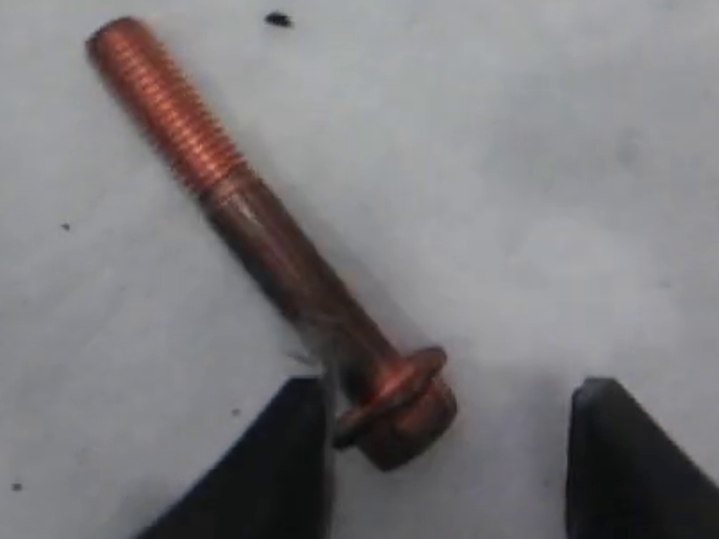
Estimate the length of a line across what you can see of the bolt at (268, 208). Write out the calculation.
Real size ~ 7.1 cm
Endpoints: (162, 43), (423, 450)
Apparent size = sqrt((423 - 162)**2 + (450 - 43)**2) = 483 px
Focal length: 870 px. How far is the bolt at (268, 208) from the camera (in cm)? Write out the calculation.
Distance from the camera = focal length * real size / apparent size = 870 * 7.1 / 483 = 12.8 cm
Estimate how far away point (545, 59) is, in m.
0.133
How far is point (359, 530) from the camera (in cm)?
14.0
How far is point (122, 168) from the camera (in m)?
0.131
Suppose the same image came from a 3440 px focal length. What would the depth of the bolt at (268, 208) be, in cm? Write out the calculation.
Distance from the camera = focal length * real size / apparent size = 3440 * 7.1 / 483 = 50.6 cm
